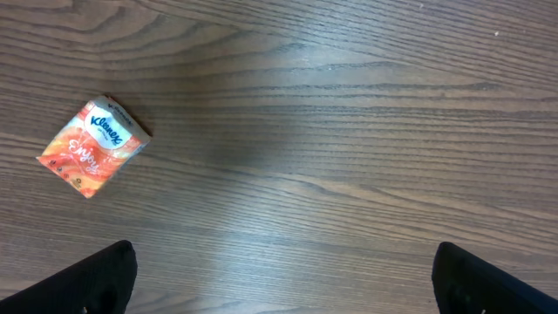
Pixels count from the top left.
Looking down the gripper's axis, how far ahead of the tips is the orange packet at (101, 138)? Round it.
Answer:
0.14 metres
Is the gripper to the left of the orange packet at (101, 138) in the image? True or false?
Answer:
false
